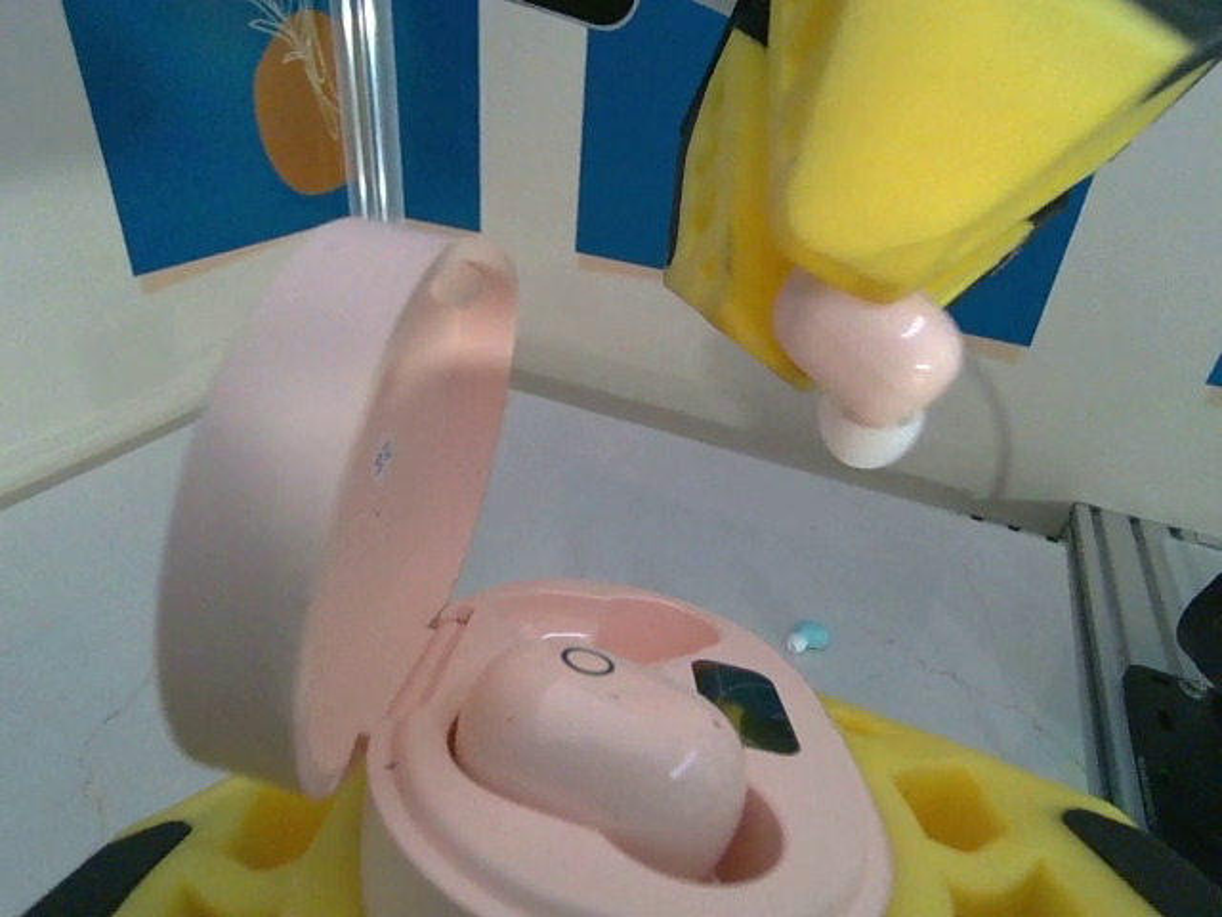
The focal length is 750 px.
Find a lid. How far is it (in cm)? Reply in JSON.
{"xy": [340, 457], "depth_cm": 5.1}
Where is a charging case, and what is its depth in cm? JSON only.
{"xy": [319, 654], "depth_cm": 5.5}
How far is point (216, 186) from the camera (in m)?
0.646
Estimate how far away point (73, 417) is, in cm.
57.9
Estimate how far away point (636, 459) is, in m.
0.655
